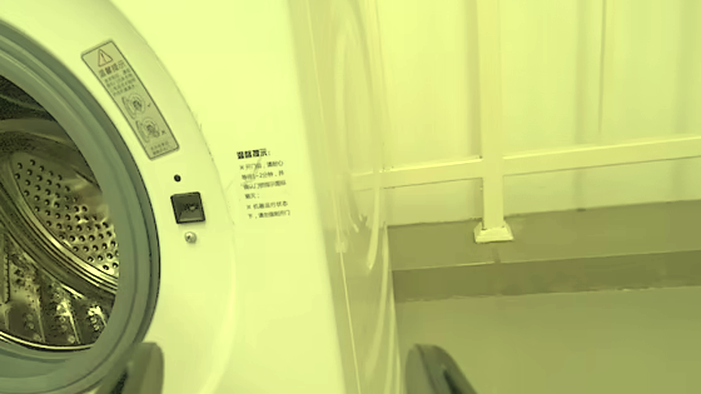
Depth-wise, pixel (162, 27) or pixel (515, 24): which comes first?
pixel (162, 27)
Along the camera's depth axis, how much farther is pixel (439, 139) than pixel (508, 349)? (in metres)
~0.33 meters
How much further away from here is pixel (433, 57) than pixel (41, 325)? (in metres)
~0.64 meters
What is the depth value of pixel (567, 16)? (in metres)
~1.34 meters
